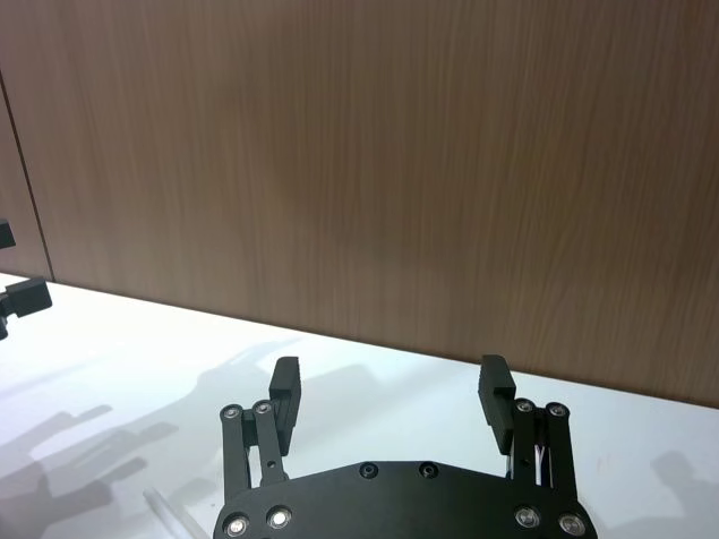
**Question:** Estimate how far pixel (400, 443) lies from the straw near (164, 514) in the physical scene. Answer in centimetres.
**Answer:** 17.1 centimetres

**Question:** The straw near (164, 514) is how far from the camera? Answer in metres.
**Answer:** 0.289 metres

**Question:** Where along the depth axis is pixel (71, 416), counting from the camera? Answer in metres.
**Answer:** 0.377 metres

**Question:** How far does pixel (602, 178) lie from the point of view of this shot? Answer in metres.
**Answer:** 0.350 metres

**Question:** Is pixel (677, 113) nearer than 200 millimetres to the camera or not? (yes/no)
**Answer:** no

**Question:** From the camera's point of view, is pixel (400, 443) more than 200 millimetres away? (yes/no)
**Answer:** yes

